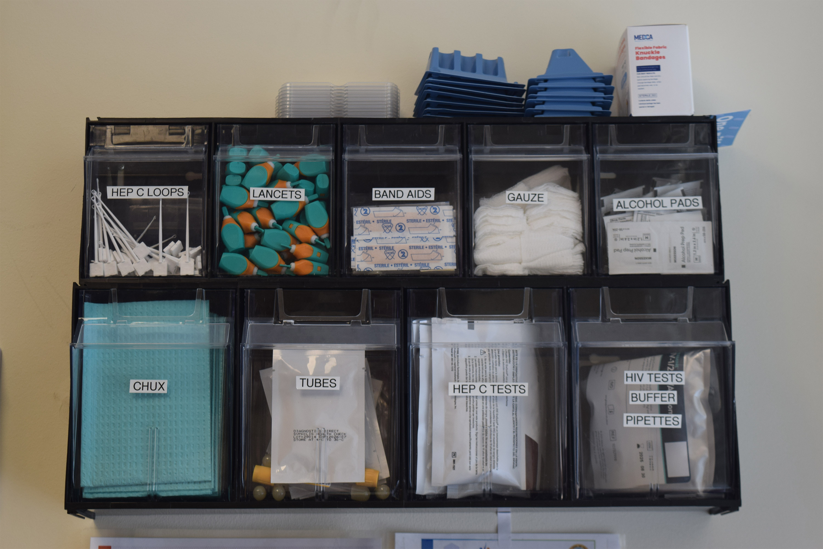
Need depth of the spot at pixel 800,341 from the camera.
29.6in.
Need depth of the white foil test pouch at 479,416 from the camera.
25.8in.
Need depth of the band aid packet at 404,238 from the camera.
26.5in.
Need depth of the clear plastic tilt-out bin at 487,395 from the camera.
25.7in.
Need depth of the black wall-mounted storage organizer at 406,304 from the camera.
26.7in.
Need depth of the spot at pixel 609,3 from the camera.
31.3in.
